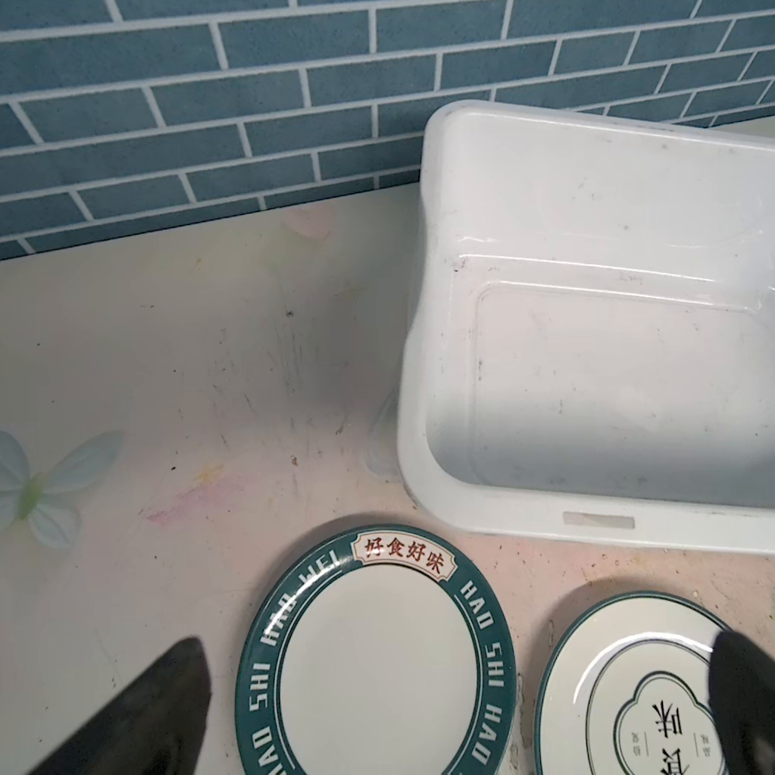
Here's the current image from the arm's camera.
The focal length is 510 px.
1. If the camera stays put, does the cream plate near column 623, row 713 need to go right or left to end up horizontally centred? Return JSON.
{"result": "left"}
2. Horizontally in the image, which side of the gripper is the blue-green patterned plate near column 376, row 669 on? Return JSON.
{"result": "left"}
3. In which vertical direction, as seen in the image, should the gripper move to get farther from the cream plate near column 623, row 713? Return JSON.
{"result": "up"}
